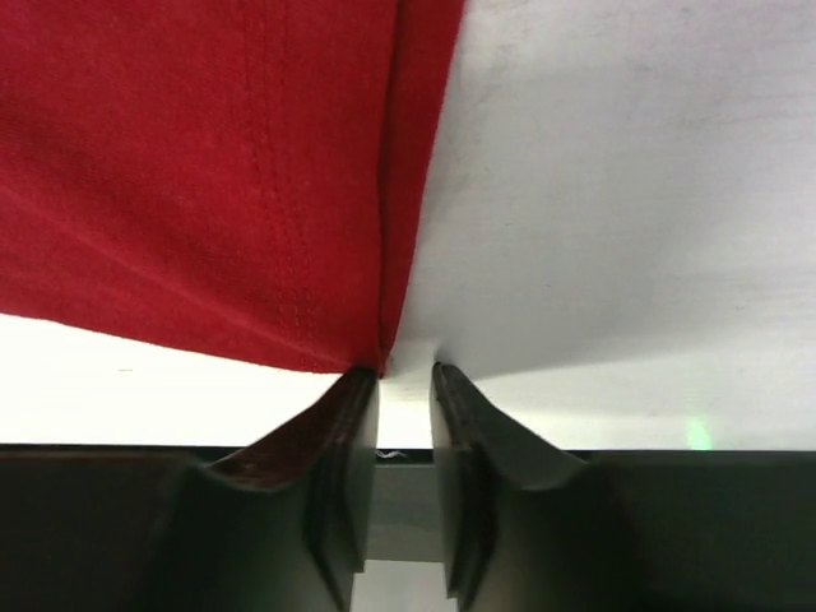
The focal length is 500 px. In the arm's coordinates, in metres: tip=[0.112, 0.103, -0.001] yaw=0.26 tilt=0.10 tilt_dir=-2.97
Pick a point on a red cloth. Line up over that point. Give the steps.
Red cloth: pixel (213, 160)
Spot straight below the gripper: (395, 367)
Offset right in the image ≈ -0.034 m
Offset up in the image ≈ 0.071 m
Image right, in the arm's axes = (cos(yaw), sin(yaw)) = (cos(0.26), sin(0.26)) = (0.966, 0.257)
Image up, in the arm's axes = (-sin(yaw), cos(yaw)) = (-0.257, 0.966)
Move = offset right × image right + offset up × image up = -0.034 × (0.966, 0.257) + 0.071 × (-0.257, 0.966) = (-0.051, 0.060) m
New position = tip + move = (0.112, 0.103) + (-0.051, 0.060) = (0.061, 0.163) m
Length of the move = √((-0.051)² + 0.060²) = 0.079 m
Lined up before moving (within 0.02 m)? 0.079 ≥ 0.02, so no
